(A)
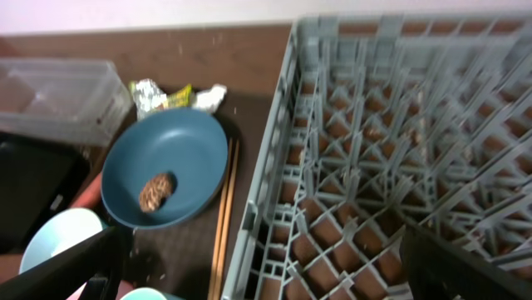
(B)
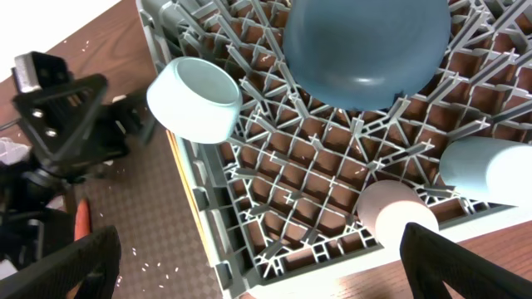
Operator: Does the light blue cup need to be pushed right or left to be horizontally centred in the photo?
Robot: left
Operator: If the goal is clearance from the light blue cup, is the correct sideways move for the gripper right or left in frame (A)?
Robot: right
